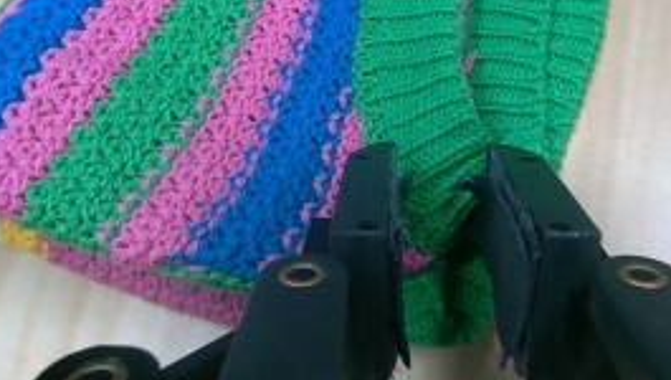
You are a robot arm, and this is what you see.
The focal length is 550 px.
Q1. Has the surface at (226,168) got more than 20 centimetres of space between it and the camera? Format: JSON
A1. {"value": false}

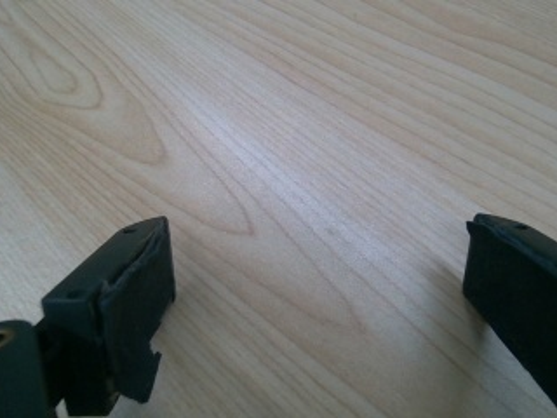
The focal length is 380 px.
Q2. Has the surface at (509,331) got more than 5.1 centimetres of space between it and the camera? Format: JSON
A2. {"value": true}

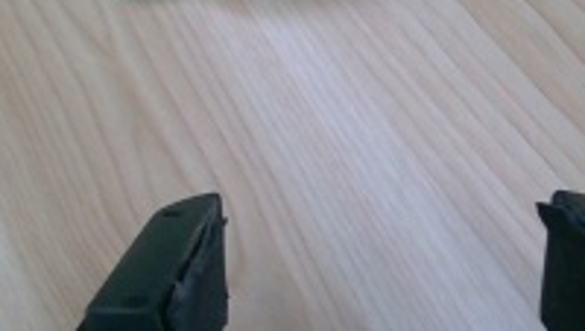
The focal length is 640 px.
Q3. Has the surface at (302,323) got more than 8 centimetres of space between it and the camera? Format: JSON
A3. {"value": true}

